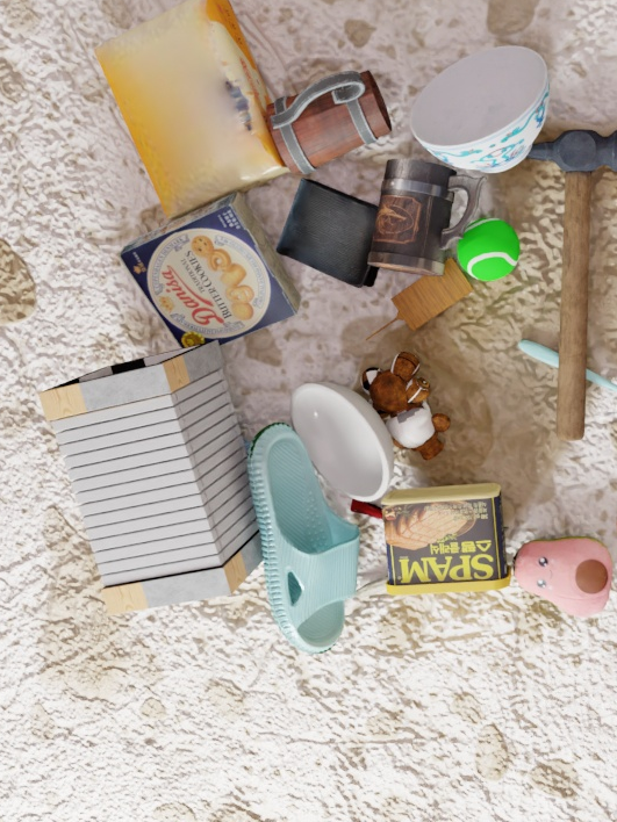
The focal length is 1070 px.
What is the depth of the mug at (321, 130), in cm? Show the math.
Opposite edges: (274, 146), (381, 96)
Physical size ~ 12.1 cm
Size in pixels = sqrt((381 - 274)**2 + (146 - 96)**2) = 118 px
Distance from the camera = focal length * physical size / size in pixels = 1070 * 12.1 / 118 = 109.7 cm
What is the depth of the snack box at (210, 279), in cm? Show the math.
Opposite edges: (154, 308), (273, 247)
Physical size ~ 14.5 cm
Size in pixels = sqrt((273 - 154)**2 + (308 - 247)**2) = 134 px
Distance from the camera = focal length * physical size / size in pixels = 1070 * 14.5 / 134 = 115.8 cm
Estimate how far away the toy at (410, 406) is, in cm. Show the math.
Opposite edges: (384, 368), (430, 459)
Physical size ~ 11.2 cm
Size in pixels = sqrt((430 - 384)**2 + (459 - 368)**2) = 102 px
Distance from the camera = focal length * physical size / size in pixels = 1070 * 11.2 / 102 = 117.5 cm
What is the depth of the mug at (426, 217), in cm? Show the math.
Opposite edges: (437, 162), (415, 275)
Physical size ~ 11.9 cm
Size in pixels = sqrt((437 - 415)**2 + (275 - 162)**2) = 115 px
Distance from the camera = focal length * physical size / size in pixels = 1070 * 11.9 / 115 = 110.7 cm
